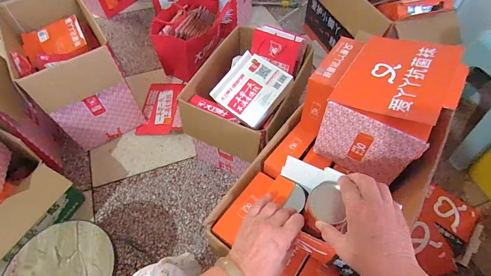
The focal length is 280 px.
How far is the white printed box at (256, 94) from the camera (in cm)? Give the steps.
Opposite edges: (272, 63), (231, 113)
Physical span ≈ 21.0 cm
Span in pixels = √((272 − 231)² + (113 − 63)²) = 65 px
Depth = focal length × physical span ÷ span in pixels = 280 × 21.0 ÷ 65 = 90.5 cm
